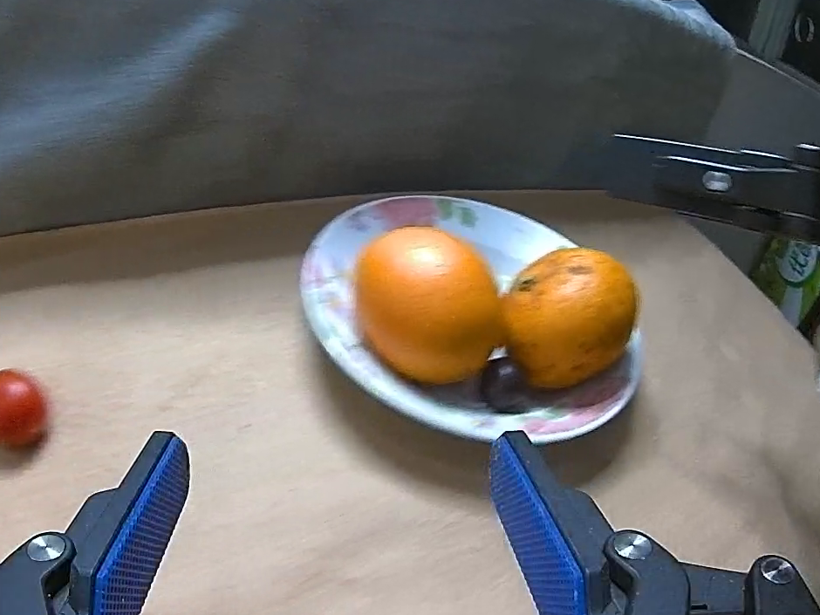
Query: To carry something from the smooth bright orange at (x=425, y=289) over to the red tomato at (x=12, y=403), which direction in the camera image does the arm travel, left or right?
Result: left
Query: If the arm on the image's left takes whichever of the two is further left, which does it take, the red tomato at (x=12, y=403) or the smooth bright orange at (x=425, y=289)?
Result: the red tomato
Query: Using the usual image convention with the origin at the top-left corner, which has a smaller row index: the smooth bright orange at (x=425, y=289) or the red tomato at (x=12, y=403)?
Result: the smooth bright orange
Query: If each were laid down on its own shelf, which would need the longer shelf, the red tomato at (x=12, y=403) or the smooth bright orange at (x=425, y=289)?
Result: the smooth bright orange
